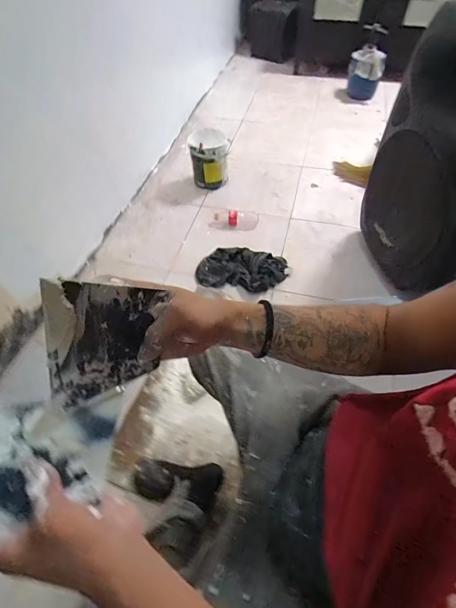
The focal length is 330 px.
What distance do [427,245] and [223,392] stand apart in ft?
2.90

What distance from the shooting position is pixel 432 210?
97.2cm

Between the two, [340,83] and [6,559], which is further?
[340,83]

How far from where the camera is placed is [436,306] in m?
0.32

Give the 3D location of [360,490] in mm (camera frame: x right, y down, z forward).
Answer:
(134, 189, 337)

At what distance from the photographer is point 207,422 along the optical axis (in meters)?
0.89

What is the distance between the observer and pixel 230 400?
1.790ft

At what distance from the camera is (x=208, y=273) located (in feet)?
3.92

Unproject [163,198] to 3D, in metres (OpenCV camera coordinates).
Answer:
(-0.306, -0.501, 1.581)

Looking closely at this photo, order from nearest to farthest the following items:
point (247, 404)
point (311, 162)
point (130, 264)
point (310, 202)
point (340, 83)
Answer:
point (247, 404)
point (130, 264)
point (310, 202)
point (311, 162)
point (340, 83)

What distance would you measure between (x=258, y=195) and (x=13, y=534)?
4.810 feet

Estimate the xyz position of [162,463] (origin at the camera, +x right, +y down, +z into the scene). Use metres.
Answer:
(-0.160, 0.390, 0.812)

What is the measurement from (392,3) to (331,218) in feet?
4.54

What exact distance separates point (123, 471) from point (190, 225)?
954 mm

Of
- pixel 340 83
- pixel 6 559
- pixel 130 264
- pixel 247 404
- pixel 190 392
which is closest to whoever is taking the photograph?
pixel 6 559

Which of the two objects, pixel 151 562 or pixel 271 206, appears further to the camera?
pixel 271 206

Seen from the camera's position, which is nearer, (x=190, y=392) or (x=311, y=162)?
(x=190, y=392)

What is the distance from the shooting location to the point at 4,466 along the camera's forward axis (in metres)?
0.27

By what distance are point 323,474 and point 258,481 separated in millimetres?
111

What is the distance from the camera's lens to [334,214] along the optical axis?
1.38 meters

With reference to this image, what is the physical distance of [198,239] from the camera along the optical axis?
133.5 cm

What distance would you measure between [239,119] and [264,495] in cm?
209.7

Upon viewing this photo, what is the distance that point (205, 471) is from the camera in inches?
30.83
